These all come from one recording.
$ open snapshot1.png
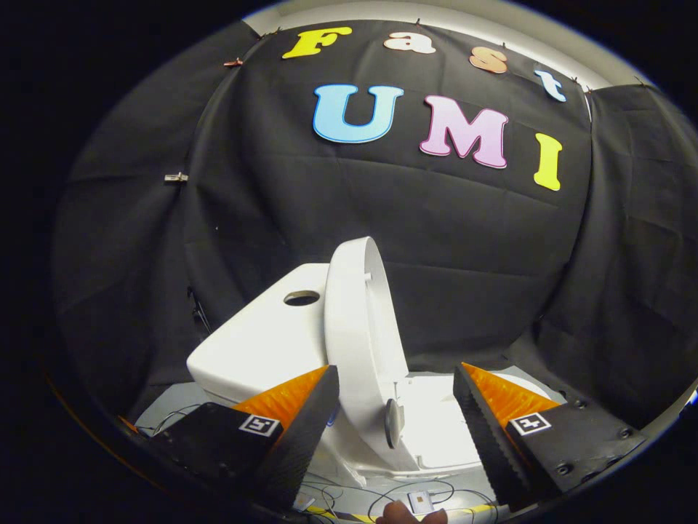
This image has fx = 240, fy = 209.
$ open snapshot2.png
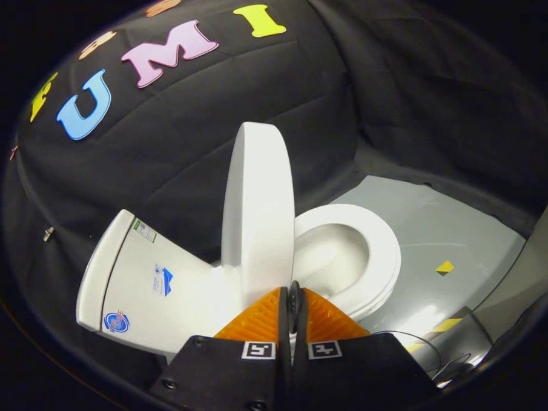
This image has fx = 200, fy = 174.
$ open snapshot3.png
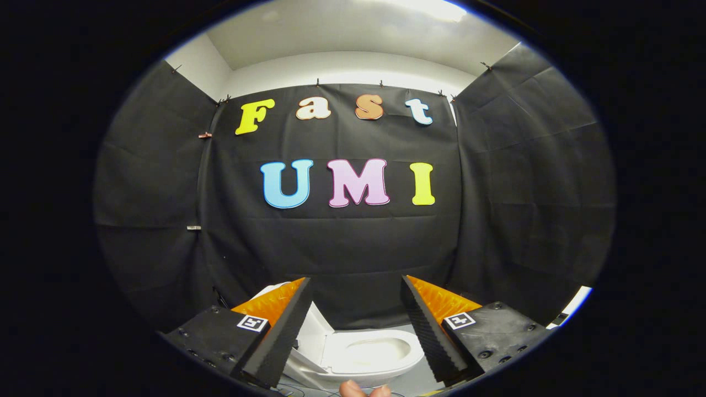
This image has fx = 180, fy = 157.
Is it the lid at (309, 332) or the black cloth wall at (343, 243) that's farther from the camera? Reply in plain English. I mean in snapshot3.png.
It would be the black cloth wall.
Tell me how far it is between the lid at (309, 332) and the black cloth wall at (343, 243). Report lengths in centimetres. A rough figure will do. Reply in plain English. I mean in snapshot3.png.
~58 cm
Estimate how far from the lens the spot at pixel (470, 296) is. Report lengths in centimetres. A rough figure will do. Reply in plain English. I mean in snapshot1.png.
The depth is 85 cm.
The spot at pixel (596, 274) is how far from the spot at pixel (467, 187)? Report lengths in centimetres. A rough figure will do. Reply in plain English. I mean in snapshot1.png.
80 cm or so.
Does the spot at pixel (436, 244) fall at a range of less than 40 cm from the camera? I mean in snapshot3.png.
no
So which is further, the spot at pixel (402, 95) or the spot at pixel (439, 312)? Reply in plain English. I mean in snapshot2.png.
That would be the spot at pixel (402, 95).
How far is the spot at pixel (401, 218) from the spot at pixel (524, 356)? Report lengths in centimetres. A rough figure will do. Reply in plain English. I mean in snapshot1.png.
The distance is about 108 cm.
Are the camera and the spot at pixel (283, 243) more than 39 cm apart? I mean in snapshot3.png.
yes
